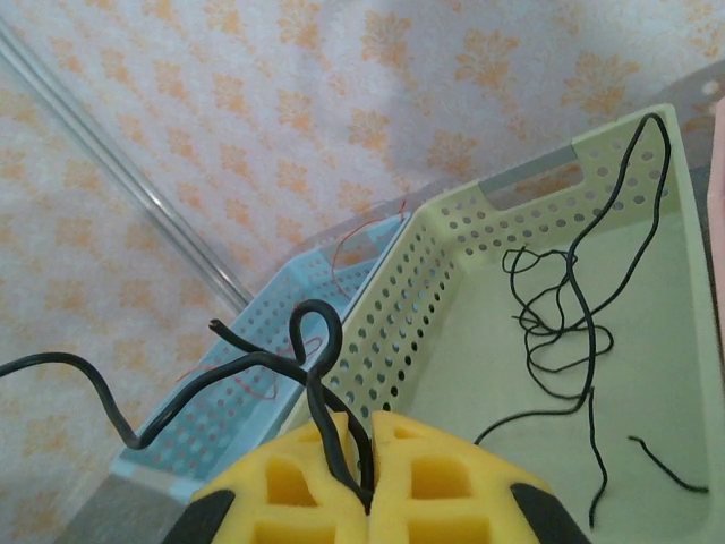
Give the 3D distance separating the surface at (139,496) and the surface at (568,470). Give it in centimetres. 47.1 cm
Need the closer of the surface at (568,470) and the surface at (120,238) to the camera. the surface at (568,470)
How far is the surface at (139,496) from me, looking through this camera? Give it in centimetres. 49.0 cm
